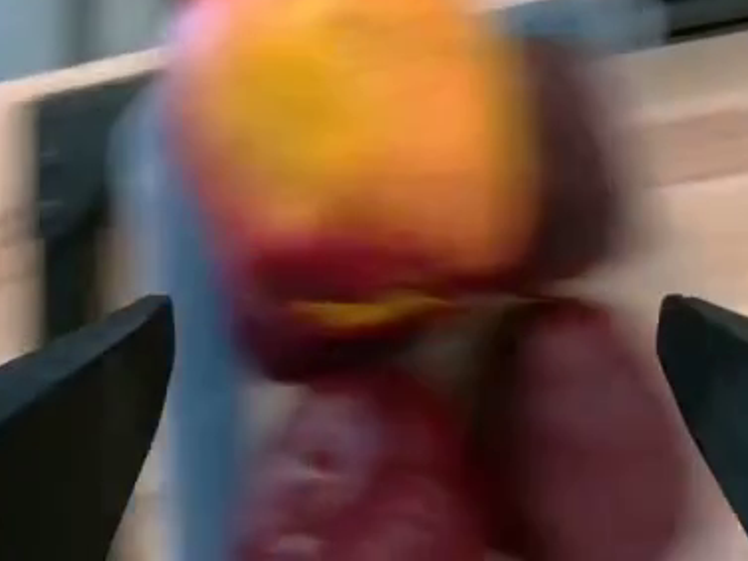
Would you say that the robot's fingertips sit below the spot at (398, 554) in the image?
No.
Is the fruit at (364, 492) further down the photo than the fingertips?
Yes.
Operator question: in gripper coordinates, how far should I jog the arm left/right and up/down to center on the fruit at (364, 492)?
The gripper should go 1.0 centimeters to the left and 6.0 centimeters down.
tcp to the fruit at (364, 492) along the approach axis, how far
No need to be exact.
Roughly 1 inch ahead of the tips.
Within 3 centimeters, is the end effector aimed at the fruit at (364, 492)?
no
